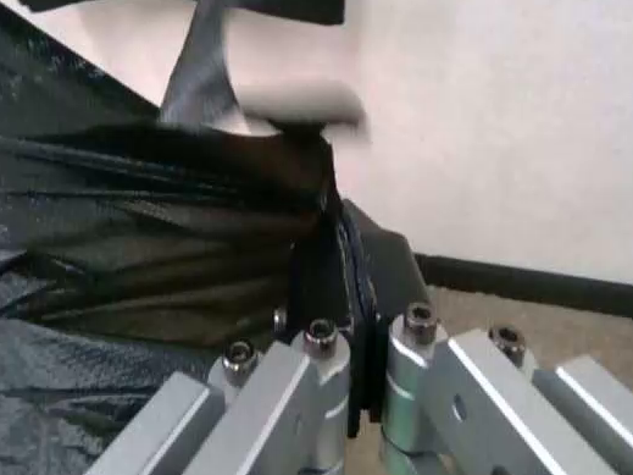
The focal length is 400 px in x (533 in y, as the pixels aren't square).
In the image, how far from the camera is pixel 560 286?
0.58m

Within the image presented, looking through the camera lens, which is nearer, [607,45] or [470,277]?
[607,45]

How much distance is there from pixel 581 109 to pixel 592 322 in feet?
0.98

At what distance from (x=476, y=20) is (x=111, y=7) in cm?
37.2

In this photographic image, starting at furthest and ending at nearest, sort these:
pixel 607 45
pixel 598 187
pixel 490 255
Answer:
pixel 490 255, pixel 598 187, pixel 607 45

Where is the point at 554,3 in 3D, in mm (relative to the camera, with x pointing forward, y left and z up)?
(340, -202, 149)

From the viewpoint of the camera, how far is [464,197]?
505 mm

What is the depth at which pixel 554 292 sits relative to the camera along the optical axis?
1.926 feet

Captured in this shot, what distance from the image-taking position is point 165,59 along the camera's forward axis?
1.459 ft

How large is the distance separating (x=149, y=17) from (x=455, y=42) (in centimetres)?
31.5

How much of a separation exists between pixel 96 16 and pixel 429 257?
1.604ft

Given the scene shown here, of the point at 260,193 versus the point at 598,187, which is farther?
the point at 598,187

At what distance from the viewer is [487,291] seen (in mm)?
610

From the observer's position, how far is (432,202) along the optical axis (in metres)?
0.52

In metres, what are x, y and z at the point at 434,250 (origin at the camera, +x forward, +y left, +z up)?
(0.585, -0.171, -0.014)

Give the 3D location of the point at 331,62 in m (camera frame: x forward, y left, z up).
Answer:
(0.415, -0.015, 0.138)

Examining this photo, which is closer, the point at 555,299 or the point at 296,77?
the point at 296,77

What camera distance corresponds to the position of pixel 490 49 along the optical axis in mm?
376

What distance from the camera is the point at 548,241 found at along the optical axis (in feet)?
1.74

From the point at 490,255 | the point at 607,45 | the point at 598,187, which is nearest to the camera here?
the point at 607,45

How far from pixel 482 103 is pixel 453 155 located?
0.06m

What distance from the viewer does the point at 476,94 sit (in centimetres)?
41.0

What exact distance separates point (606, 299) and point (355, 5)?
484 millimetres
